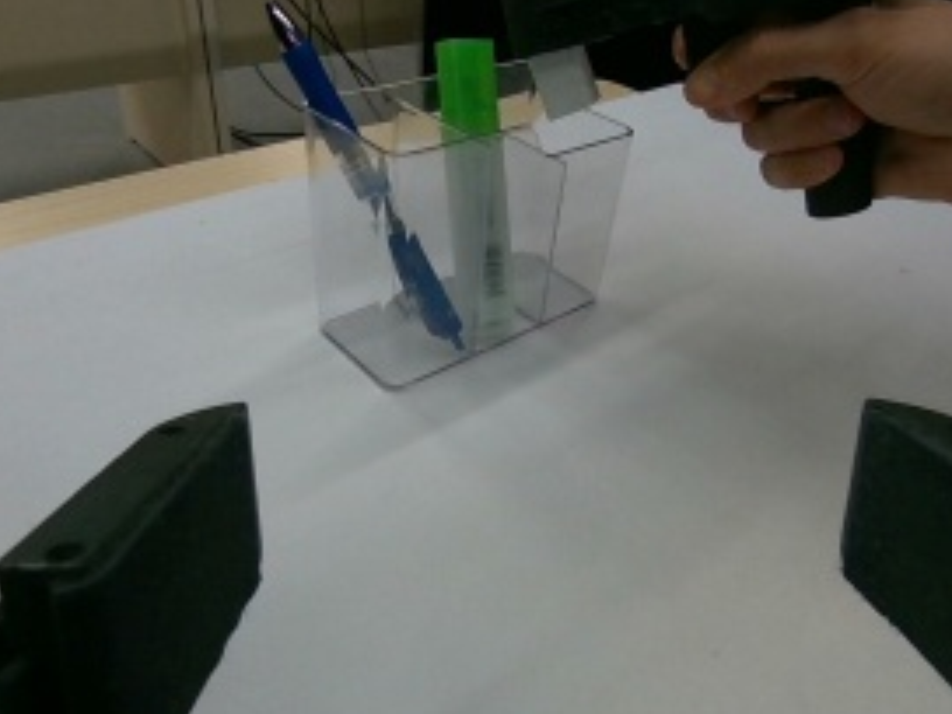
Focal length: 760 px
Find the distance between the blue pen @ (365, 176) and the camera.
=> Close to 0.263 meters.
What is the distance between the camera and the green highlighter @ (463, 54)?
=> Roughly 0.299 meters.
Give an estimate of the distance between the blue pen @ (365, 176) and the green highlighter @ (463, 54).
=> Somewhere around 0.076 meters.
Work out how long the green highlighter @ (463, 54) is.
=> I'd guess 0.124 meters.
